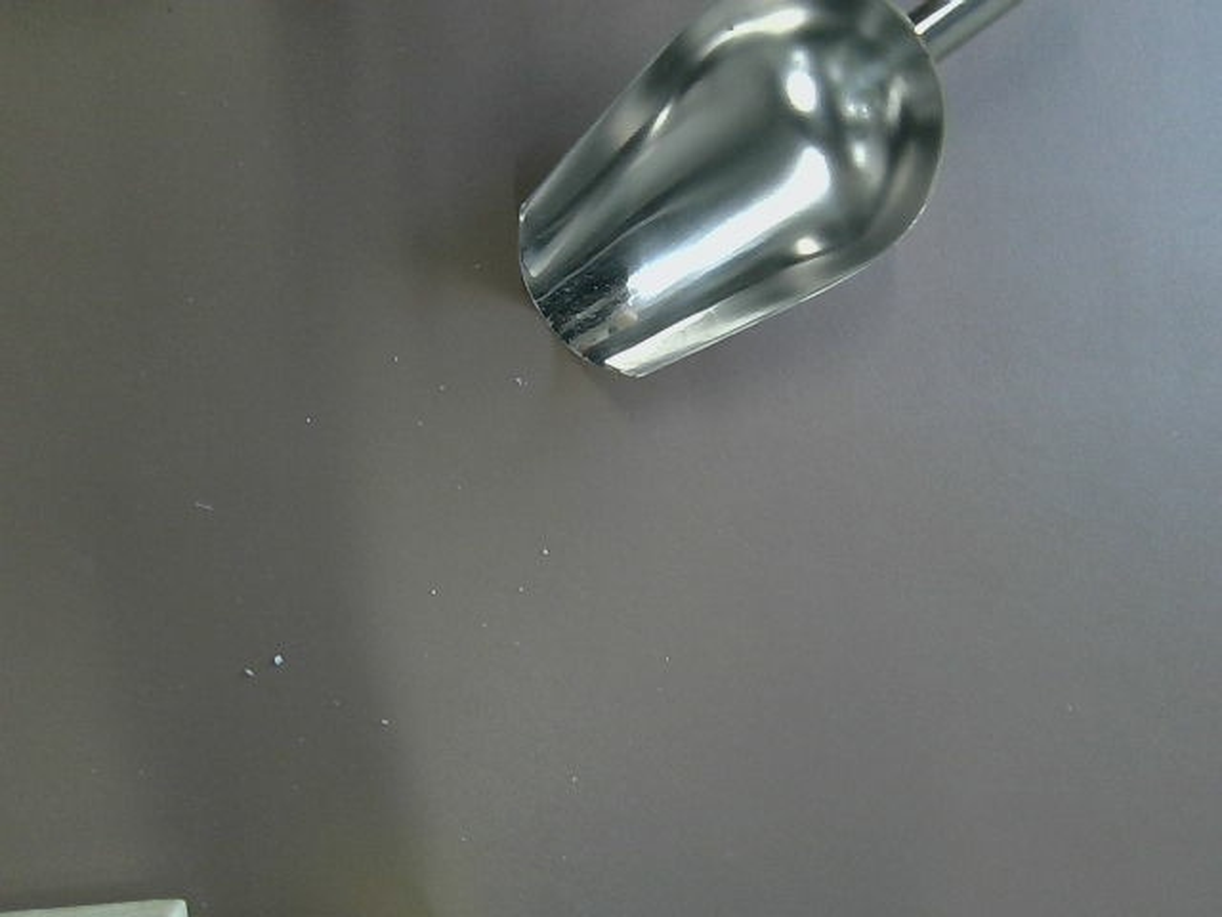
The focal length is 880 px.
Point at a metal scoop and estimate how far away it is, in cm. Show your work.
Location: (766, 157)
Edges: (668, 48), (875, 254)
Span in the image = √((875 − 668)² + (254 − 48)²) = 292 px
Physical span ≈ 9.8 cm
Depth = focal length × physical span / span in the image = 880 × 9.8 / 292 = 29.5 cm
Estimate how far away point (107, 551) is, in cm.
30.6
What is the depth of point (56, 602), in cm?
30.5
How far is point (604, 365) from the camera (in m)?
0.319
